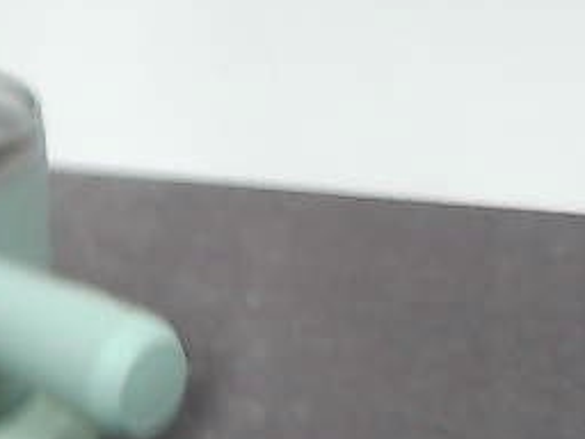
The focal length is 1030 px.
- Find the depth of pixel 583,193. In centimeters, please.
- about 72.6 cm
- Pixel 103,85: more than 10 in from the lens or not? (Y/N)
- Y
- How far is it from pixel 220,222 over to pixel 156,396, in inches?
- about 16.5 in
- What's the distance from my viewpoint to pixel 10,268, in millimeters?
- about 292 mm
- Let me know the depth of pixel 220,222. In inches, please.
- about 26.6 in
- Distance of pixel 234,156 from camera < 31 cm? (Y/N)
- N
